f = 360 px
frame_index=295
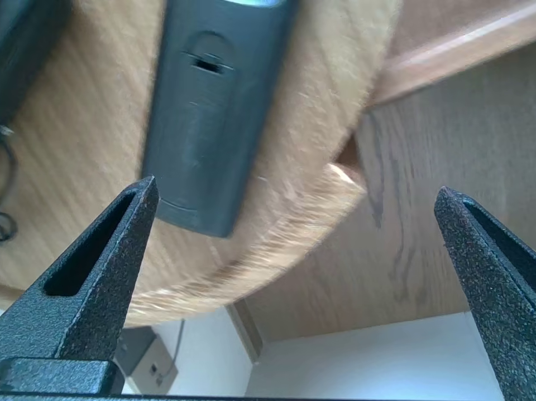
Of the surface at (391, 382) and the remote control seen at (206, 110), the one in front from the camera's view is the remote control seen at (206, 110).
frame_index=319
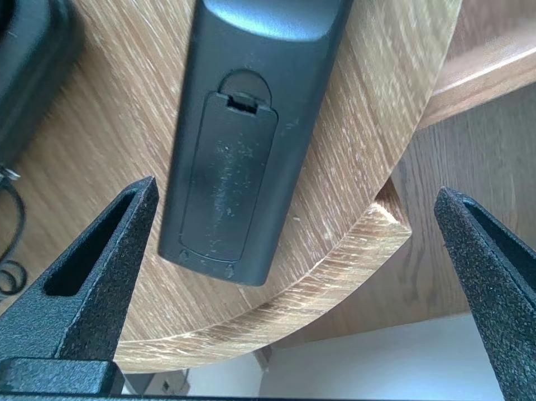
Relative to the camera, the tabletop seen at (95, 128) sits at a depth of 159 mm.
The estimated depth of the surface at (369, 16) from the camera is 126 mm.
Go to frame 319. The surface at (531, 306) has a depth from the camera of 75 mm.
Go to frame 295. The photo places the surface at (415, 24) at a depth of 220 mm.
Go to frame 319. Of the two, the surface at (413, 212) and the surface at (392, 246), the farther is the surface at (413, 212).
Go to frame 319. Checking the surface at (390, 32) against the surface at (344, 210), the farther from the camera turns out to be the surface at (344, 210).
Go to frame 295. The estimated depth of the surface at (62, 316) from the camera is 73 mm.
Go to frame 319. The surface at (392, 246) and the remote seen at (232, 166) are 74 mm apart.
